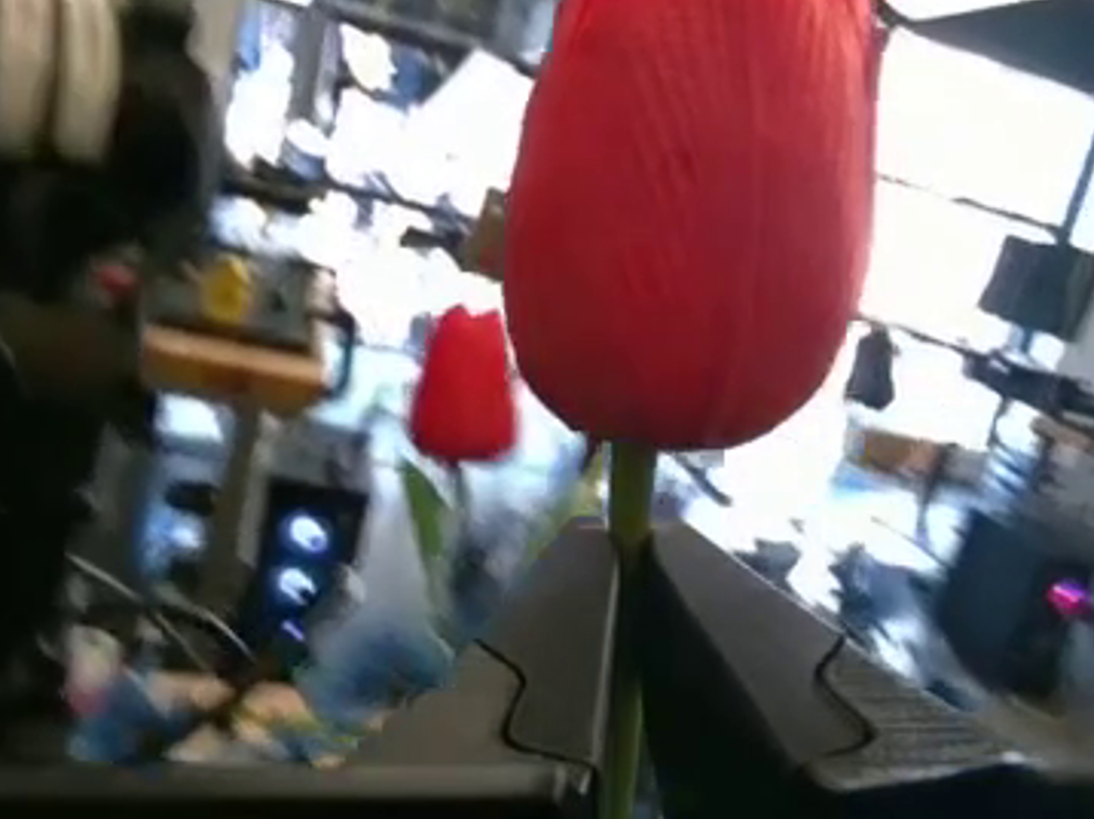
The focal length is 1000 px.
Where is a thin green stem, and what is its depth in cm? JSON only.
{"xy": [631, 456], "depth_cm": 10.0}
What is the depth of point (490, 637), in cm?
7.6
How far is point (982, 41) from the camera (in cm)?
462.1
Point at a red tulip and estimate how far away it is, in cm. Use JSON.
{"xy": [692, 175], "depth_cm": 9.1}
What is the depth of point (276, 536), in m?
1.94
